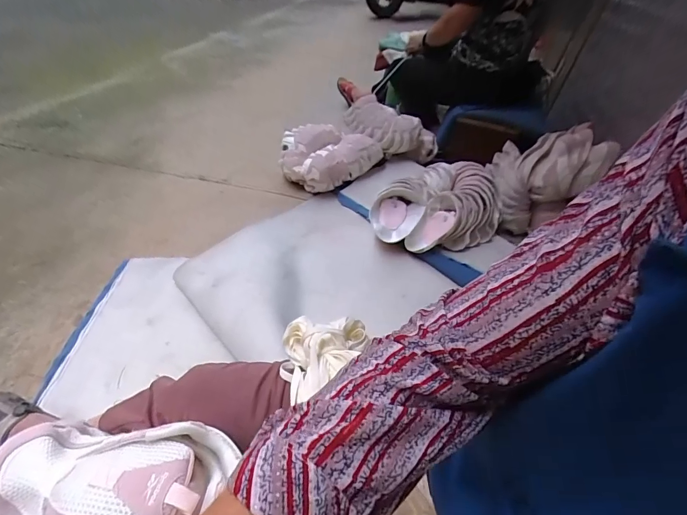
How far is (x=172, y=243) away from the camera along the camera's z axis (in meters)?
1.205

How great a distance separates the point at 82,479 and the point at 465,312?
0.340 meters

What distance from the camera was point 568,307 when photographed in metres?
0.179

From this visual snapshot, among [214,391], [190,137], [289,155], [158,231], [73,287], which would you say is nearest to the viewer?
[214,391]

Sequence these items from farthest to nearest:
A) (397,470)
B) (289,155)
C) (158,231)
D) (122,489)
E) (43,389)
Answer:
(289,155) > (158,231) > (43,389) > (122,489) > (397,470)

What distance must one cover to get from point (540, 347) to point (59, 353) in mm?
982

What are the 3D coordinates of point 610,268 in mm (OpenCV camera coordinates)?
(124, 5, 173)

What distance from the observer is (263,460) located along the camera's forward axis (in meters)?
0.170

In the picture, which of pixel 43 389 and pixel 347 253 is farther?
pixel 347 253

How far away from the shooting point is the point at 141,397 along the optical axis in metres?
0.516

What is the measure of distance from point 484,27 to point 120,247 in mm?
1409

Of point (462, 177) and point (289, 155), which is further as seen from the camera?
point (289, 155)

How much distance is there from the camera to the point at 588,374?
0.178 meters

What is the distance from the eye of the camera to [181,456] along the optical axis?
32.6cm

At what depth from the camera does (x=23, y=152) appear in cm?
152.7

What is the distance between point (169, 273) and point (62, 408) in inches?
15.78

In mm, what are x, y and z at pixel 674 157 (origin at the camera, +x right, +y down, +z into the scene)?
(146, -44, 165)

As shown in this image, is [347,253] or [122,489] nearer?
[122,489]

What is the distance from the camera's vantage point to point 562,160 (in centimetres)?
118.5

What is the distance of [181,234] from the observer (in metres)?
1.242

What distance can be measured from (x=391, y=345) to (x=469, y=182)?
3.793ft

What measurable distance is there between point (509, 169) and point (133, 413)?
1307mm

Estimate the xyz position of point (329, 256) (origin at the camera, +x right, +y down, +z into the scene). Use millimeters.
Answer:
(-42, -4, 1117)
